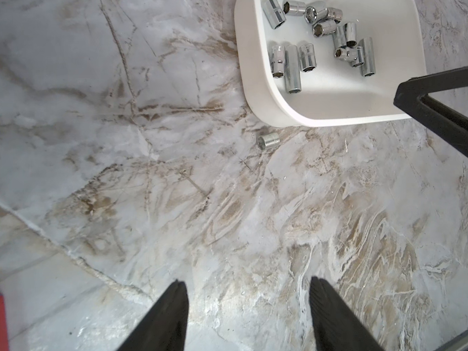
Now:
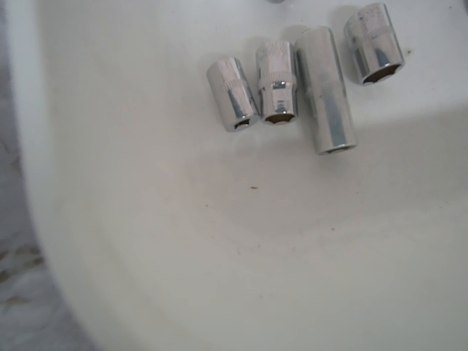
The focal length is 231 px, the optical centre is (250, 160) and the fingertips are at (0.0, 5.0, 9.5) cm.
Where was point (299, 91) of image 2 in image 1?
[283, 66]
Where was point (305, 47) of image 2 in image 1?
[288, 50]
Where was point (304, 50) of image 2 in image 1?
[288, 51]
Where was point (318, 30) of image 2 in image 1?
[294, 46]
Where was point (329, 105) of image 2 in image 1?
[294, 74]
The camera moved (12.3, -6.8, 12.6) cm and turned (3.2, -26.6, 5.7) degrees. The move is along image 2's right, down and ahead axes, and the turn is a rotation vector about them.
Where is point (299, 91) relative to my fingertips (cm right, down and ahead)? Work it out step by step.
In image 1: (283, 66)
Lens distortion: small
With the camera's turn undone = (283, 66) rotated by (-3.2, 26.6, -5.7) degrees = (396, 56)
Disparity in x = 396 - 299 = 97 px
Pixels from centre = 396 - 250 = 146 px
Depth = (focal length × move right - pixels from centre × move ahead) / disparity = (231 × 12.3 - 146 × 12.6) / 97 = (2841.3 - 1839.6) / 97 = 1001.7 / 97 = 10.3 cm
Right of the camera ≈ 2.2 cm
Down from the camera ≈ -2.9 cm
Offset = (right, down, depth) - fingertips = (2.2, -2.9, 10.3) - (0.0, 5.0, 9.5) = (2.2, -7.9, 0.8) cm
Between the fingers? no
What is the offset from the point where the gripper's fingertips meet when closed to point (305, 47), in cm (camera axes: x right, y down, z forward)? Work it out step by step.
In image 1: (288, 50)
Lens distortion: small
With the camera's turn undone = (288, 50) rotated by (-3.2, 26.6, -5.7) degrees = (400, 36)
Disparity in x = 400 - 305 = 95 px
Pixels from centre = 400 - 250 = 150 px
Depth = (focal length × move right - pixels from centre × move ahead) / disparity = (231 × 12.3 - 150 × 12.6) / 95 = (2841.3 - 1890) / 95 = 951.3 / 95 = 10.0 cm
Right of the camera ≈ 2.4 cm
Down from the camera ≈ -4.6 cm
Offset = (right, down, depth) - fingertips = (2.4, -4.6, 10.0) - (0.0, 5.0, 9.5) = (2.4, -9.6, 0.5) cm
Between the fingers? no
